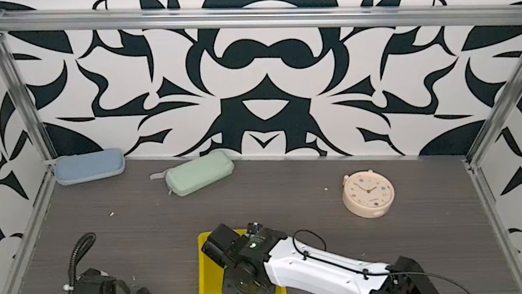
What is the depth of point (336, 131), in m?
1.22
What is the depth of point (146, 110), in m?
1.16
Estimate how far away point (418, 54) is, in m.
1.04
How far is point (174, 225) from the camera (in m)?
1.12
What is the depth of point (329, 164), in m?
1.27
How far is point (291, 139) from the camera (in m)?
1.23
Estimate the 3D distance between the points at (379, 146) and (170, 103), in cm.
58.7
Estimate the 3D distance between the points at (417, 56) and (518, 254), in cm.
54.2
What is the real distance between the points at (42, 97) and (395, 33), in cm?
86.5
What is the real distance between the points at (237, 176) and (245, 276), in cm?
53.7
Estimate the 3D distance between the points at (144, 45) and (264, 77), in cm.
29.3
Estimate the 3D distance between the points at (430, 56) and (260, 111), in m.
0.43
